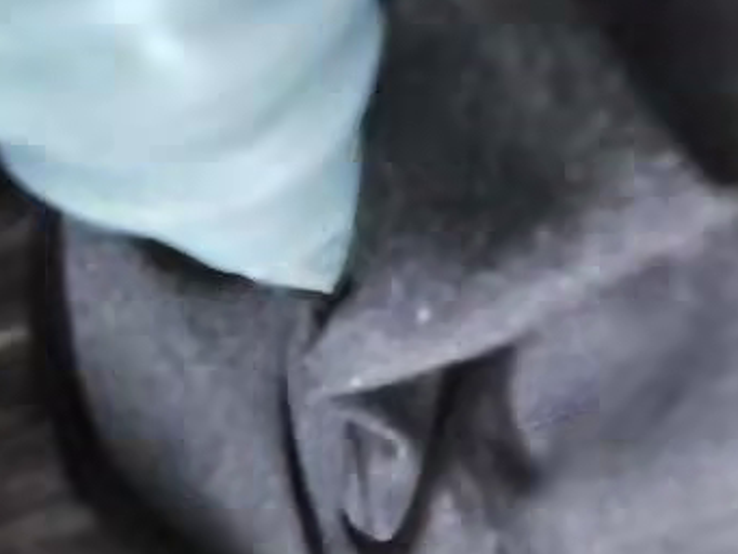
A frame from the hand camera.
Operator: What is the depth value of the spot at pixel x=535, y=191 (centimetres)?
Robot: 8.4 cm
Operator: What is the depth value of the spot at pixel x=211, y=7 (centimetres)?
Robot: 7.5 cm
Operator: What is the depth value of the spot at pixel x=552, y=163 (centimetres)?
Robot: 8.3 cm
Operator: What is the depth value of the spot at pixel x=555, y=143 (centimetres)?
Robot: 8.3 cm
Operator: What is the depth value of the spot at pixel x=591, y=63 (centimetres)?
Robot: 8.2 cm
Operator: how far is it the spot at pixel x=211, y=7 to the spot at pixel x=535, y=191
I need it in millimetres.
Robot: 42 mm
